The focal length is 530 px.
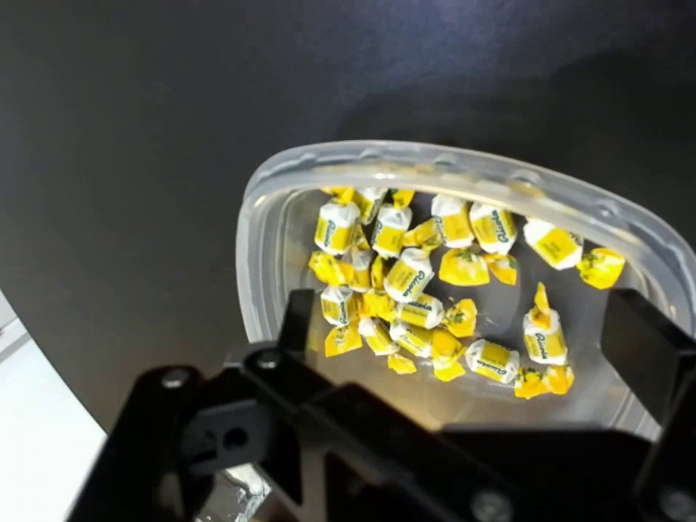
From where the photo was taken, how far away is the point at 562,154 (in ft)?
0.650

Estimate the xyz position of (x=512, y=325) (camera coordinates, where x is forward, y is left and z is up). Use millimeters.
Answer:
(248, -77, -30)

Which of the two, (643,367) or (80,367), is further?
(80,367)

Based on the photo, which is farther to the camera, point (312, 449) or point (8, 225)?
point (8, 225)

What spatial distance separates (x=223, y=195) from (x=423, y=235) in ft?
0.382

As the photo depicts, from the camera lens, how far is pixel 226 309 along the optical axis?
13.64 inches

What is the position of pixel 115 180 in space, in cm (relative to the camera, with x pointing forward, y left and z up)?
(31.7, 13.6, 4.8)

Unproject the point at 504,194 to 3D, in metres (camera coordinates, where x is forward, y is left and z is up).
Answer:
(0.168, -0.050, 0.021)

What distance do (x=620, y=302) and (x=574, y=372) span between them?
110 millimetres

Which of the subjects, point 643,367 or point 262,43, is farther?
point 262,43

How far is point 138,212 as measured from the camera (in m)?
0.325

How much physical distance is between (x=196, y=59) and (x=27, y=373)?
1398 mm

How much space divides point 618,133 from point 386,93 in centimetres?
8.8

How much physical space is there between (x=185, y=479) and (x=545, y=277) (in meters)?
0.176

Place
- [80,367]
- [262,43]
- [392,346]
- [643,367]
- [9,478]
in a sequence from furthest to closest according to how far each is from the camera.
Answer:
[9,478]
[80,367]
[392,346]
[262,43]
[643,367]

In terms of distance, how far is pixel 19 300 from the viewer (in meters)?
0.463

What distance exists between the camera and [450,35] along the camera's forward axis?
19.1 centimetres

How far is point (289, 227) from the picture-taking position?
24.6cm

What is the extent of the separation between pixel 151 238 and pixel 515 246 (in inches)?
8.81

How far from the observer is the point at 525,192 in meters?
0.166

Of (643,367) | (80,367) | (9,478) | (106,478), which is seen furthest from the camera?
(9,478)

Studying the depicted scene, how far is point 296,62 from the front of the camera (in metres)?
0.223

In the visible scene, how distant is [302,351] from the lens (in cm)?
12.6
